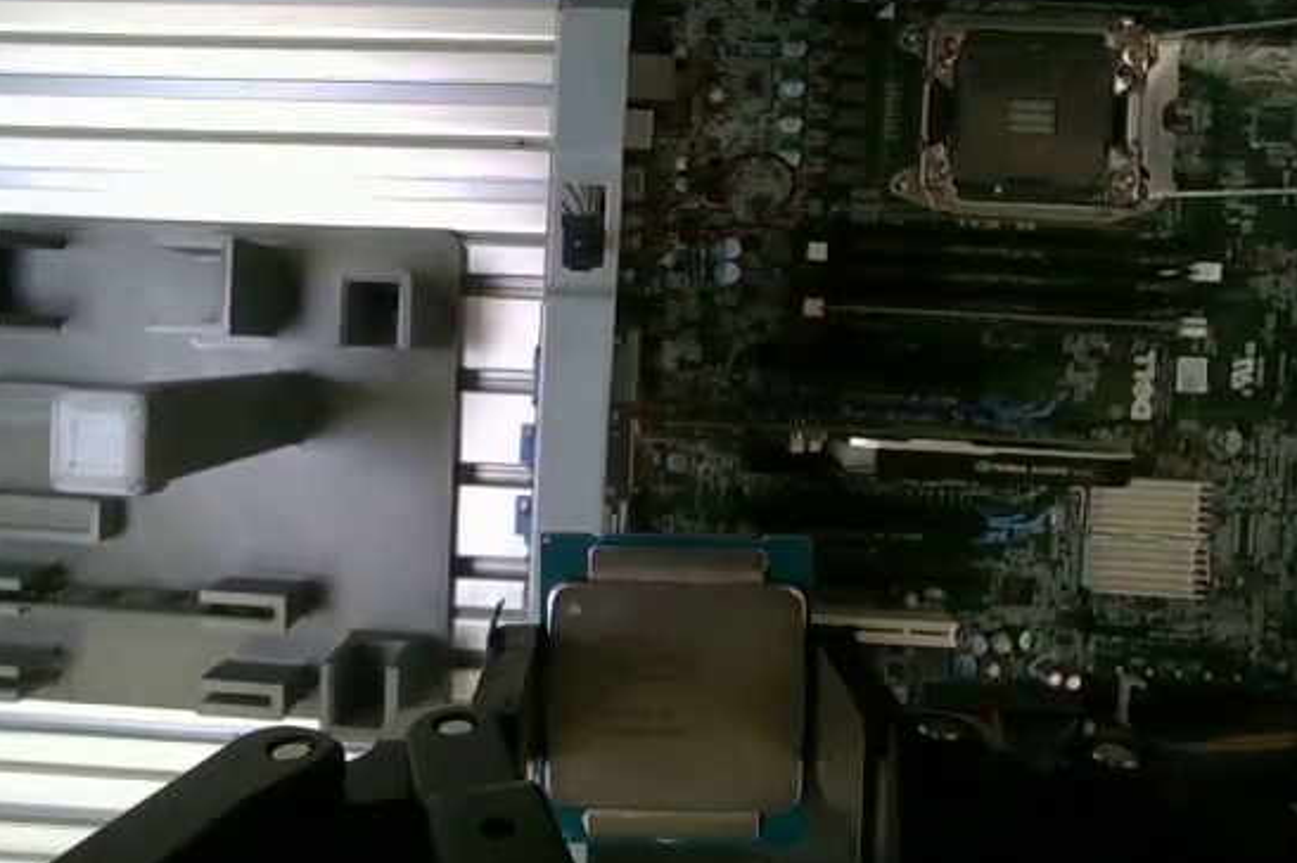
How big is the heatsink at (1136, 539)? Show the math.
Real size ≈ 4.7 cm
Opposite edges: (1087, 539), (1210, 539)
Apparent size = 1210 - 1087 = 123 px
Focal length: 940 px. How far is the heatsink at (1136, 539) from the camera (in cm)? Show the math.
Distance = focal length × real size / apparent size = 940 × 4.7 / 123 = 35.9 cm
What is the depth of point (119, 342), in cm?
39.3
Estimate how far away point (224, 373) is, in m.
0.39
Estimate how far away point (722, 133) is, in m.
0.36
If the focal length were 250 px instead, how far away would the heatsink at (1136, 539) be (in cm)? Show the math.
Distance = focal length × real size / apparent size = 250 × 4.7 / 123 = 9.6 cm
